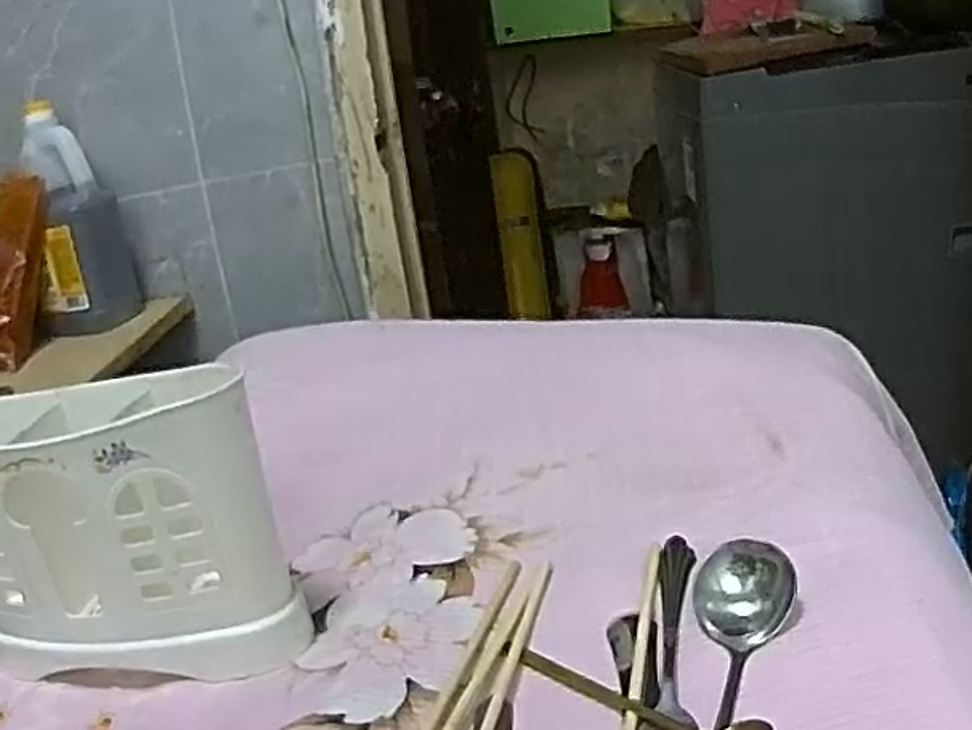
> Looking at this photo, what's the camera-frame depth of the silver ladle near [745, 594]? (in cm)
39.8
